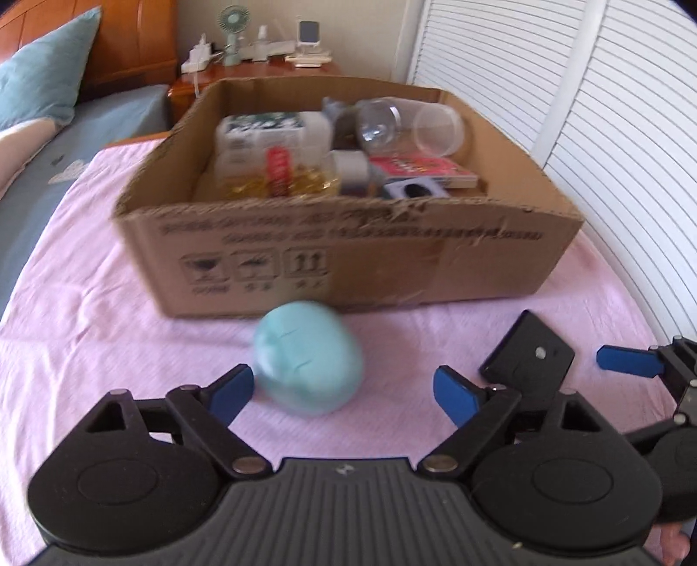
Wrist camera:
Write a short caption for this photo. A robot gripper faces a table with a pink cloth, an open box of assorted items and a few small objects.
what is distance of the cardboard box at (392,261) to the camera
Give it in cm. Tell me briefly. Its depth is about 15.4 centimetres.
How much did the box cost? Can't tell from the photo
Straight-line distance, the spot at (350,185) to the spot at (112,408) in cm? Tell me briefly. They're about 16.5 centimetres apart.
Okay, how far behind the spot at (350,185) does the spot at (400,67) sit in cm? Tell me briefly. 83.8 centimetres more distance.
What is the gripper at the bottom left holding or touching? Nothing clearly; a pale teal rounded object is near its jaws
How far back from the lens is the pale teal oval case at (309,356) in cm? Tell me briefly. The pale teal oval case at (309,356) sits about 13.4 centimetres away.
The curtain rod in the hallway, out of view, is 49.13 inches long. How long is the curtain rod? The curtain rod is 49.13 inches long.
